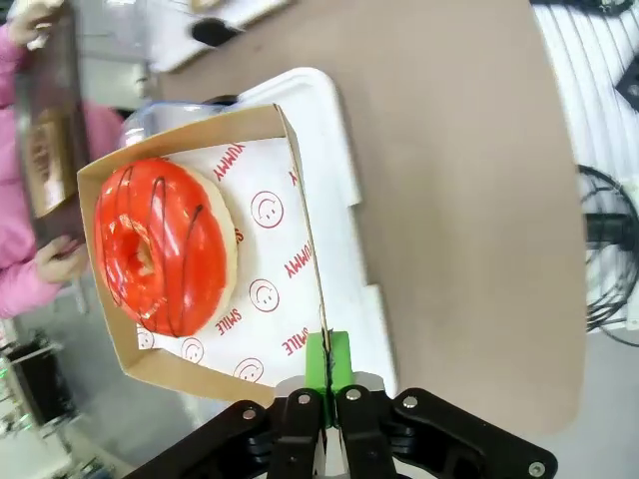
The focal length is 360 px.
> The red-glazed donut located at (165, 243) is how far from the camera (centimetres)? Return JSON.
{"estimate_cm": 14.8}
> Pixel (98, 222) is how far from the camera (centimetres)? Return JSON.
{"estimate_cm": 16.9}
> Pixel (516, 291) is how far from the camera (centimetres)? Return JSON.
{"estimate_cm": 37.4}
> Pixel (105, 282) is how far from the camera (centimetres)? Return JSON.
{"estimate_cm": 17.2}
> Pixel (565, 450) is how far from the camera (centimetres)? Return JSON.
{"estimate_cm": 80.4}
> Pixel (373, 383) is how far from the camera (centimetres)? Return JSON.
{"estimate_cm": 11.3}
